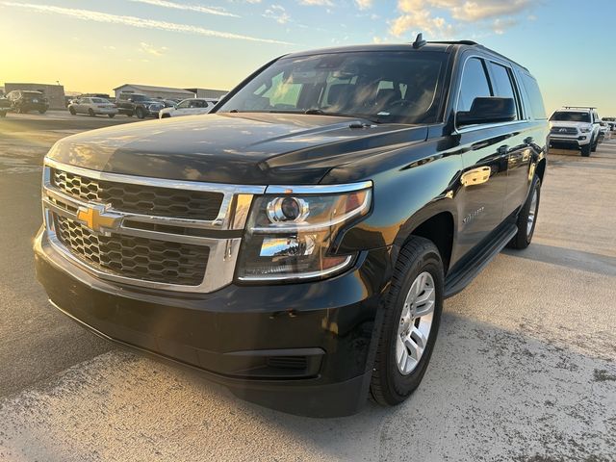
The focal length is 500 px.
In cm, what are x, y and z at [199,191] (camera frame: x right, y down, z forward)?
(-44, -16, 202)

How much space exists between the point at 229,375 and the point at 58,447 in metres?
0.93

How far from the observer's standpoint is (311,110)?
11.6 feet

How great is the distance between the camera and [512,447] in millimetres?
2400

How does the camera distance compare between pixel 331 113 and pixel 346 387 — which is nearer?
pixel 346 387

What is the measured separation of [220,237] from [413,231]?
1.07 metres

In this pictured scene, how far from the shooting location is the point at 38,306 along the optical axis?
146 inches

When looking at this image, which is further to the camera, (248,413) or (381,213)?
(248,413)

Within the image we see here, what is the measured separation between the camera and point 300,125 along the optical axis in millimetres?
2906

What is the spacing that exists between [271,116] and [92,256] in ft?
5.01

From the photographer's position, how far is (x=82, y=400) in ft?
8.65

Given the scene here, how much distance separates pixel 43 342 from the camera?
10.5 feet

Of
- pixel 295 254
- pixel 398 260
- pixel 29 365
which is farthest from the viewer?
pixel 29 365

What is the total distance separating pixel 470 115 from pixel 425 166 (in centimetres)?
82

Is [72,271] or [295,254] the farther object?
[72,271]

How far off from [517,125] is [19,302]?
14.8ft

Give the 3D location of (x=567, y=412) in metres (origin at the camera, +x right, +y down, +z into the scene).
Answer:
(1.40, 0.98, 2.69)

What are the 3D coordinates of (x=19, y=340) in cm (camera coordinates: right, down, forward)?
(-185, 70, 320)

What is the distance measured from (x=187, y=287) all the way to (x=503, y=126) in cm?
327

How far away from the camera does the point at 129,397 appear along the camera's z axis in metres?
2.68

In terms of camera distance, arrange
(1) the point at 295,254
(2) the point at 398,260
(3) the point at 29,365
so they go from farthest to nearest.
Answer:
(3) the point at 29,365, (2) the point at 398,260, (1) the point at 295,254

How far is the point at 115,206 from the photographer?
2240mm

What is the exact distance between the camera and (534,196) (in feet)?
19.6
